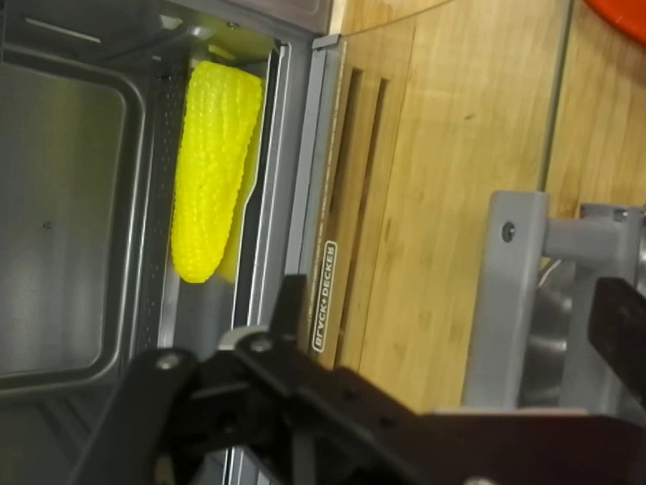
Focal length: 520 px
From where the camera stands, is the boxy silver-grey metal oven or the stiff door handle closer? the stiff door handle
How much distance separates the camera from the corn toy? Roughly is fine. approx. 0.36m
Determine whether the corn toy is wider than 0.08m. no
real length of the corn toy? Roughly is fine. approx. 0.16m
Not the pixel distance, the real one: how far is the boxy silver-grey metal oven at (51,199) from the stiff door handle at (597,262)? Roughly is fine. approx. 0.46m
